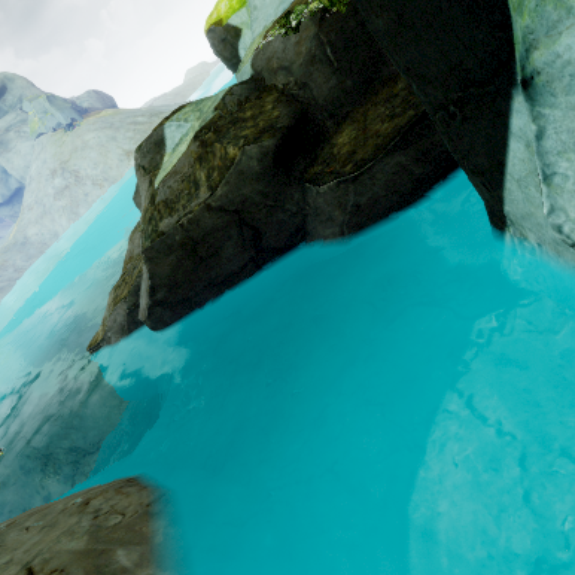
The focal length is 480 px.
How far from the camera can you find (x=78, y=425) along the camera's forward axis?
25.9m

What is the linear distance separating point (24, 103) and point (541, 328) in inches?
2561

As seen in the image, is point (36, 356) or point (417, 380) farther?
point (36, 356)

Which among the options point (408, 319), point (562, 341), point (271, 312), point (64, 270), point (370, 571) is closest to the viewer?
point (370, 571)

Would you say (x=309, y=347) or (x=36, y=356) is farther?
(x=36, y=356)

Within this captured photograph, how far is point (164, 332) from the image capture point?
7380 millimetres

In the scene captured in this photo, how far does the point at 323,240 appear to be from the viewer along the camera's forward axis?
5833 mm

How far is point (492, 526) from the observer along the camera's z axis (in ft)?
9.77

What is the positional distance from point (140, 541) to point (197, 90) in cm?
8534

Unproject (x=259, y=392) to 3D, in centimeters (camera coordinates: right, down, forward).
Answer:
(-31, 120, 528)

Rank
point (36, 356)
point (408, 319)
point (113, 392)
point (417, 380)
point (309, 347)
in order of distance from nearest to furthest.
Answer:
point (417, 380), point (408, 319), point (309, 347), point (113, 392), point (36, 356)

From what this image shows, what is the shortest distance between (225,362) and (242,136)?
113 inches

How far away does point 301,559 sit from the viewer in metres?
3.39

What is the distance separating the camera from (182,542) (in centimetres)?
371

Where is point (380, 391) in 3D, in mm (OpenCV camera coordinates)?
(814, 919, 4121)

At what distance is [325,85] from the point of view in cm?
593

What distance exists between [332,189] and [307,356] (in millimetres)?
1832

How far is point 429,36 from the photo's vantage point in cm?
286

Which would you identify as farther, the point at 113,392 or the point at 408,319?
the point at 113,392

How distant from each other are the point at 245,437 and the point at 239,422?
0.96ft

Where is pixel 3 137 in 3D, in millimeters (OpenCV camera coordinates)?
(-31456, -16342, 54048)

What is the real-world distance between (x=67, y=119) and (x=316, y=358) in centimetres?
5626

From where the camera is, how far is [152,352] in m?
8.35
